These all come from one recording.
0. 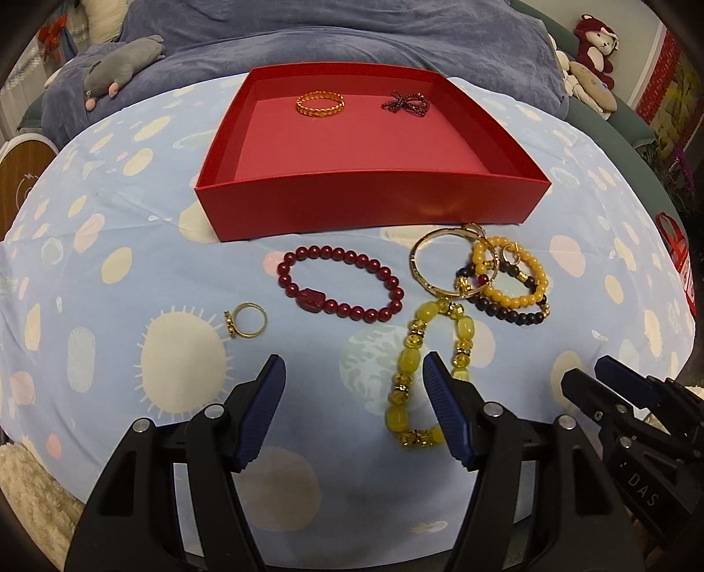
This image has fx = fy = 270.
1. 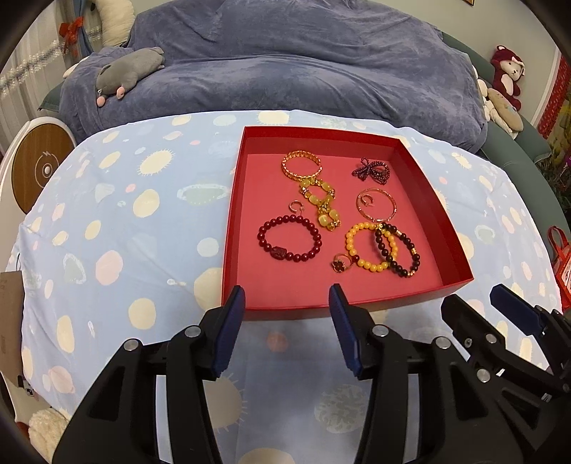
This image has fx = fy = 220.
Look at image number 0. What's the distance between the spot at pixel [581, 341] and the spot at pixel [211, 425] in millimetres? 235 mm.
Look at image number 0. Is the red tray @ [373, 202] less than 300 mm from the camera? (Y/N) Y.
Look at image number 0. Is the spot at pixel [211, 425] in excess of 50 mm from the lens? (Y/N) Y.
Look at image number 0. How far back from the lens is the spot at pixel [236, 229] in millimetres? 155 mm.
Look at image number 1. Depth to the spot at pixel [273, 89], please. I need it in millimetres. 694 mm.
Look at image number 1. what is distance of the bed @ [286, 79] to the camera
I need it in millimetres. 691 mm.
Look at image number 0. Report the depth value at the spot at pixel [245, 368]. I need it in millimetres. 130 mm.
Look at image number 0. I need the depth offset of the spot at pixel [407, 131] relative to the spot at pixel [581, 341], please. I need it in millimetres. 98 mm.
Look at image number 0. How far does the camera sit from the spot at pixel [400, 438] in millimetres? 117 mm.
